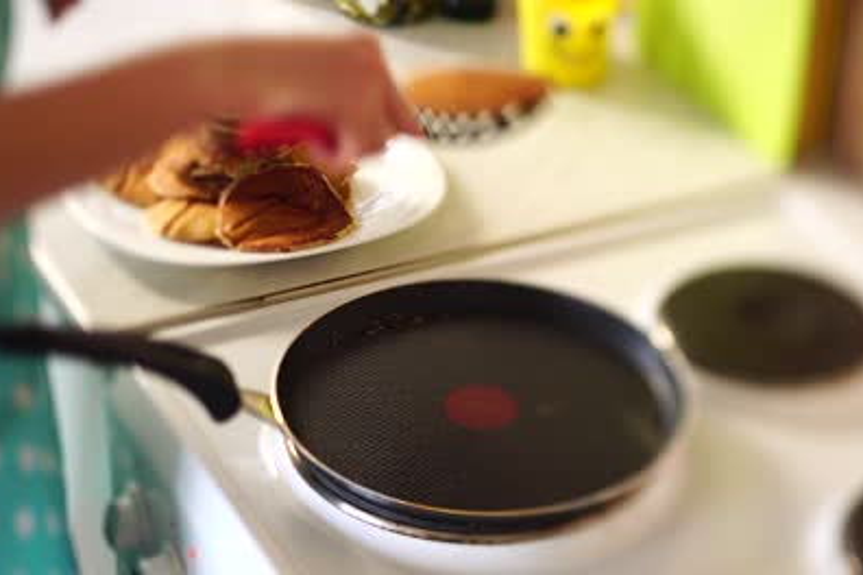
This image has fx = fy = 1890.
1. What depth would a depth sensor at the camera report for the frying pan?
About 124 cm
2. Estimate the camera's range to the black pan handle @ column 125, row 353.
About 102 cm
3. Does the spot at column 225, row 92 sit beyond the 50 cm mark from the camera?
Yes
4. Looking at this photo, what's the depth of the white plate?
About 122 cm
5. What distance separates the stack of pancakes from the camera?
About 119 cm
